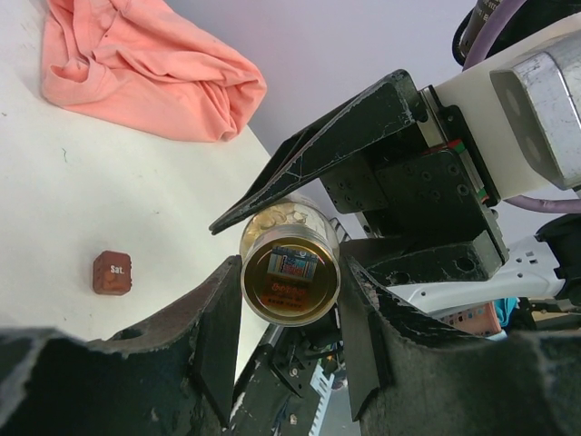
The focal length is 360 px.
### Report the depth value at point (257,306).
Roughly 3.6 inches from the viewpoint.

### How far apart are point (498,306) and point (557,322) in real space, point to point?
The distance is about 23.7 inches.

### distance from camera to point (557,322)?
It's 47.0 inches away.

### Need depth of point (470,58) from the camera.
I'd estimate 5.7 inches.

